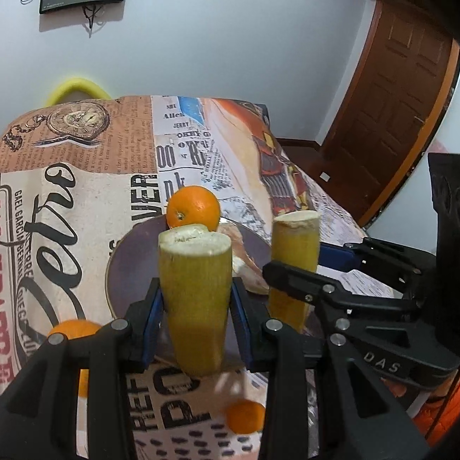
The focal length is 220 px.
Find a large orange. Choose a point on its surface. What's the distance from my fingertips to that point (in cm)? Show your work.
Where the fingertips would meet: at (197, 285), depth ≈ 13.1 cm
Large orange: at (192, 205), depth ≈ 22.8 cm
Forward = object depth - fingertip depth = 22.8 - 13.1 = 9.7 cm
Right of the fingertips ≈ -0.6 cm
Down from the fingertips ≈ -5.9 cm
Distance = sqrt(forward^2 + right^2 + down^2) = sqrt(9.7^2 + (-0.6)^2 + (-5.9)^2) = 11.4 cm
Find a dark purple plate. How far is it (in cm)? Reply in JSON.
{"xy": [133, 262], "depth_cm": 21.4}
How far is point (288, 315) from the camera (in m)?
0.141
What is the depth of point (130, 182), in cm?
30.8
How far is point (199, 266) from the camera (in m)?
0.086
